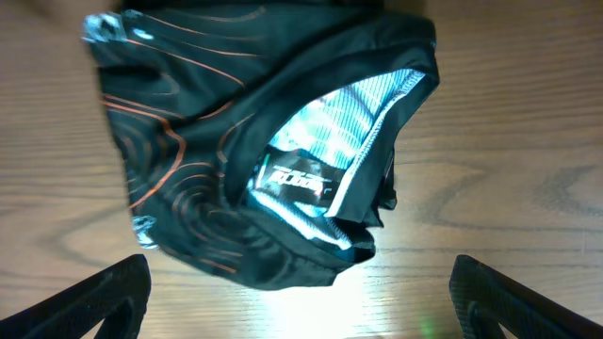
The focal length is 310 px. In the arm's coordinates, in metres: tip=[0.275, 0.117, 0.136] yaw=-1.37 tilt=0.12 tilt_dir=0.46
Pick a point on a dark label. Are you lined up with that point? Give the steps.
Dark label: pixel (294, 177)
Going straight down, the gripper lands at: (304, 175)
Offset right in the picture ≈ -0.006 m
Offset up in the picture ≈ -0.002 m
Picture right, in the arm's axes = (cos(yaw), sin(yaw)) = (cos(-1.37), sin(-1.37)) = (0.199, -0.980)
Picture up, in the arm's axes = (-sin(yaw), cos(yaw)) = (0.980, 0.199)
Move = offset right · picture right + offset up · picture up = -0.006 · (0.199, -0.980) + (-0.002) · (0.980, 0.199) = (-0.003, 0.005) m
Target = tip + move = (0.275, 0.117) + (-0.003, 0.005) = (0.272, 0.122) m
Length of the move = √((-0.003)² + 0.005²) = 0.006 m
Lined up (within 0.02 m)? 0.006 < 0.02, so yes
